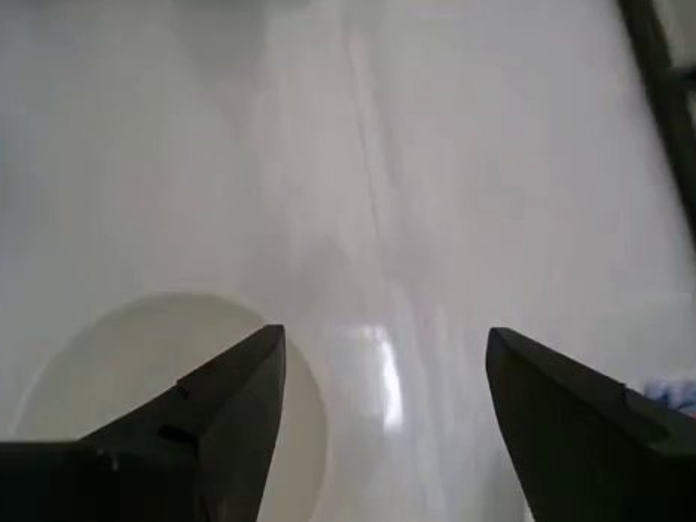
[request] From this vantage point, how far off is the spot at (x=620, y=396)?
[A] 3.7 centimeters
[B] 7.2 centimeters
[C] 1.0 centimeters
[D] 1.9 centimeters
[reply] B
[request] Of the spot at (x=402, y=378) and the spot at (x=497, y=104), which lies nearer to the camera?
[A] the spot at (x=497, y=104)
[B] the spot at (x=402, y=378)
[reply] B
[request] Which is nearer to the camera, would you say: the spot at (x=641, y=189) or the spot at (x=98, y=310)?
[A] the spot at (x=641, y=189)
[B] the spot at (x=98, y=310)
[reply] B
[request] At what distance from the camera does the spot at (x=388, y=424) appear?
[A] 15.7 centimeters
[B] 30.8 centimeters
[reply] B
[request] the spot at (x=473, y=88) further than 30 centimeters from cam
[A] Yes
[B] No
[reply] A
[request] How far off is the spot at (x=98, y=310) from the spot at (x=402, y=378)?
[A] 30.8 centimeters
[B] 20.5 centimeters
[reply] B
